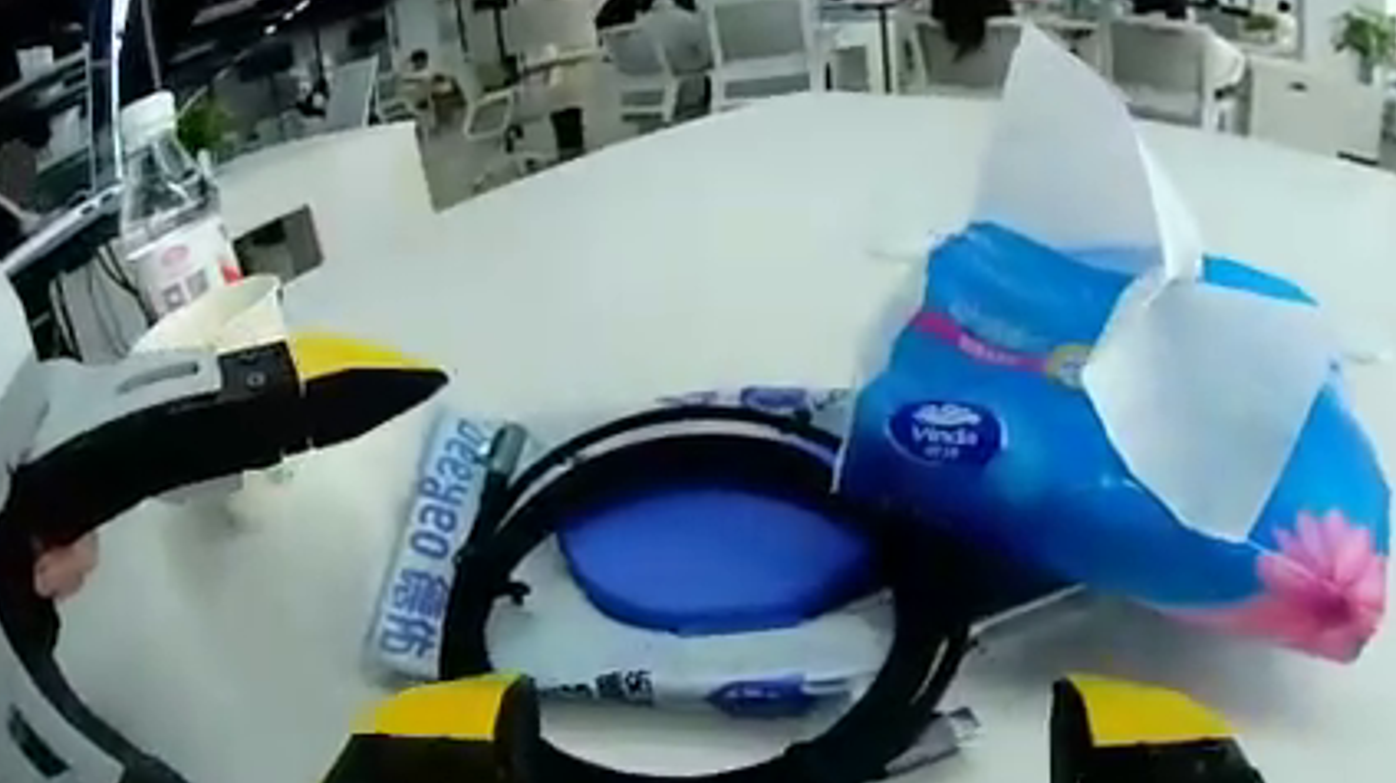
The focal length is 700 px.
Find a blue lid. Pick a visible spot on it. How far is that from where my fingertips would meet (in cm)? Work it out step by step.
Where the fingertips would meet: pixel (834, 660), depth ≈ 12.8 cm
Blue lid: pixel (693, 560), depth ≈ 17.7 cm
Forward = object depth − fingertip depth = 17.7 − 12.8 = 4.9 cm
Right of the fingertips ≈ -3.3 cm
Down from the fingertips ≈ -0.7 cm
Total distance = √(forward² + right² + down²) = √(4.9² + (-3.3)² + (-0.7)²) = 5.9 cm
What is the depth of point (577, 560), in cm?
17.9
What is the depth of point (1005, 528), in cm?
14.1
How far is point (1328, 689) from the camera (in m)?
0.129
